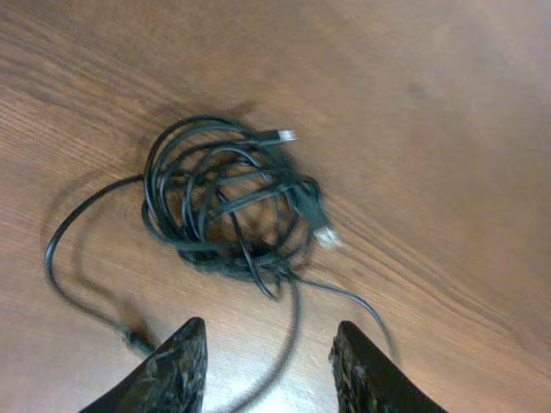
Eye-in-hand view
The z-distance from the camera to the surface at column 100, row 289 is 212 mm.
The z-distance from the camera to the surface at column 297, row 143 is 272 mm.
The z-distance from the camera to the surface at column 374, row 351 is 75 mm.
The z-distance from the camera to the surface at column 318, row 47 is 279 mm.
